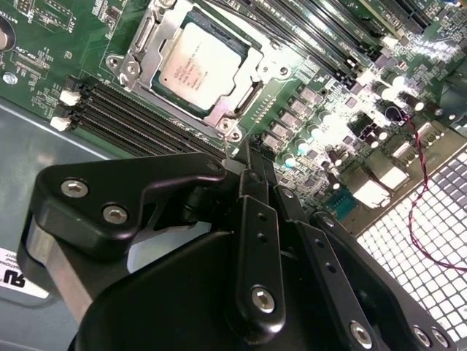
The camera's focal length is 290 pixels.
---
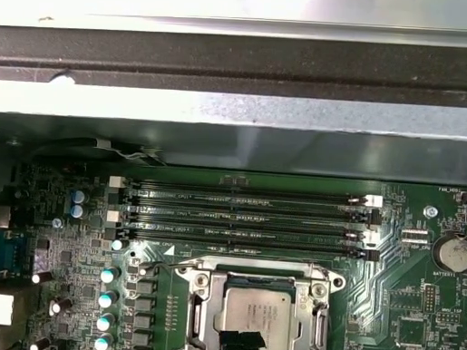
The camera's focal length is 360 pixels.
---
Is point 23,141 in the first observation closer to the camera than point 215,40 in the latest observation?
no
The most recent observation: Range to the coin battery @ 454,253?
21.1 cm
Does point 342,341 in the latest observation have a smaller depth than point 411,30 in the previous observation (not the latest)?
no
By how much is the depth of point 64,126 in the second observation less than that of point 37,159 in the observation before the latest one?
5.7 cm
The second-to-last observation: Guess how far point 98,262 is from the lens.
6.8 cm
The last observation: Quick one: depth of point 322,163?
17.9 cm
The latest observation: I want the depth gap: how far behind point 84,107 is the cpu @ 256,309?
13.0 cm
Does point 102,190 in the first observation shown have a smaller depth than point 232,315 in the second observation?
yes
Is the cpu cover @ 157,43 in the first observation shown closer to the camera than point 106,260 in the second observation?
yes
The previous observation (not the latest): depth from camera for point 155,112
20.2 cm
